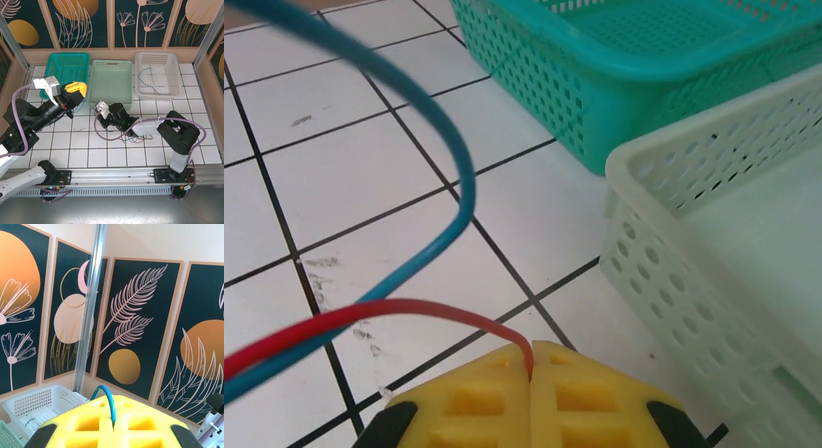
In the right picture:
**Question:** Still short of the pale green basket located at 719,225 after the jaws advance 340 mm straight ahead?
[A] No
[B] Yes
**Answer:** A

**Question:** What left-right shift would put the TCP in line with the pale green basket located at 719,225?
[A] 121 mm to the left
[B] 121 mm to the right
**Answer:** B

